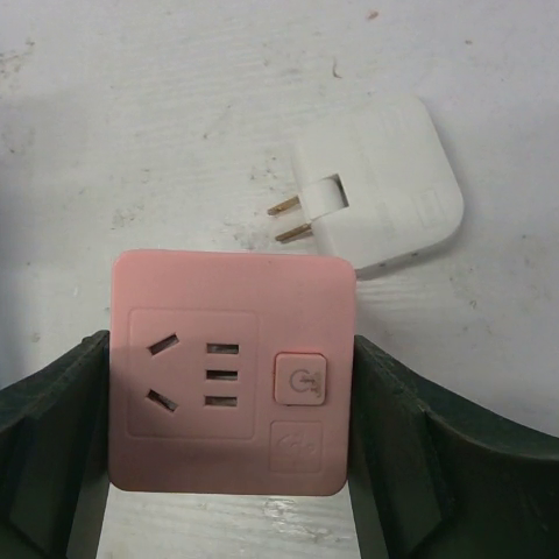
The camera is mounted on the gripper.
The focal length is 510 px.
Q: If you traced a finger across the picture starting from its right side, would it hit the white adapter after the pink cube at column 232, row 373?
A. no
B. yes
A: A
Q: Trading the positions of the white adapter and the pink cube at column 232, row 373, which of them, the pink cube at column 232, row 373 or the white adapter, moves to the left?
A. the white adapter
B. the pink cube
A: A
Q: Would it be a mistake to say the white adapter is farther from the camera than the pink cube at column 232, row 373?
A. no
B. yes
A: A
Q: Using top-left origin pixel coordinates, which of the white adapter or the pink cube at column 232, row 373 has the maximum vertical coordinate?
A. the pink cube
B. the white adapter
A: A
